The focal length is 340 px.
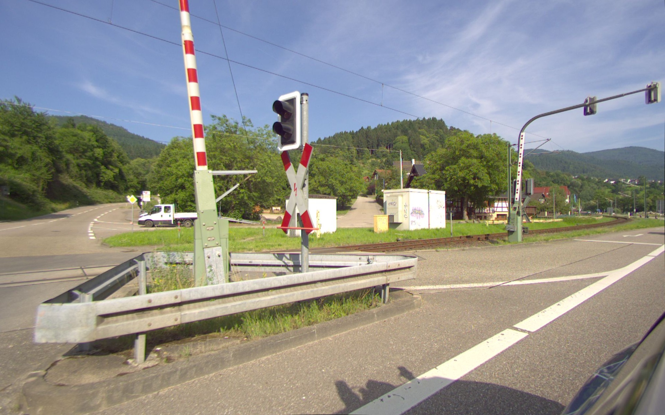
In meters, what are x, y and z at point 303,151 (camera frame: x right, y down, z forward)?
(-0.35, -0.72, 4.94)

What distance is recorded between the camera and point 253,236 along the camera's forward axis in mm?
21455

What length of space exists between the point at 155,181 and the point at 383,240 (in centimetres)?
5327

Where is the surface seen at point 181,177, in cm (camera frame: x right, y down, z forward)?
(-1875, -315, 4394)

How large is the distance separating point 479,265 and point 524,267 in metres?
1.05

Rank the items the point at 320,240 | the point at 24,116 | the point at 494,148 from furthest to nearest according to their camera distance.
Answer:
the point at 24,116 → the point at 494,148 → the point at 320,240

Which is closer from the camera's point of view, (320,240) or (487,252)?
(487,252)

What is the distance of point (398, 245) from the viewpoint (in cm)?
1605

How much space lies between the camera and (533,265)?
9014 mm

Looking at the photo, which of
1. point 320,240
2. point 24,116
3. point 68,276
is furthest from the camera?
point 24,116

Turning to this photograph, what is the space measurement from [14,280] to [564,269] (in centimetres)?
1219

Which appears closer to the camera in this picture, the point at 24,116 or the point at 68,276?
the point at 68,276

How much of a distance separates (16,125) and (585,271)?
7492 cm

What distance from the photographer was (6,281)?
6.82 meters

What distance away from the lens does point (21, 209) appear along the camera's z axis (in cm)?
4775

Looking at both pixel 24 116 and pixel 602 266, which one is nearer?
pixel 602 266

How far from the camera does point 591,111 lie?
14.8 m

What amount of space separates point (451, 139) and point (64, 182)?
8261 cm

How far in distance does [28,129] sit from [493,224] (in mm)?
71578

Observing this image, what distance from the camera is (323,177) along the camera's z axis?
66703mm

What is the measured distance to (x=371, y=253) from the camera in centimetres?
1132

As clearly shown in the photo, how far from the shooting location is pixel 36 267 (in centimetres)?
881

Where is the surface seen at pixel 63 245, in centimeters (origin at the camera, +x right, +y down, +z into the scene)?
(-1233, 187, 1603)
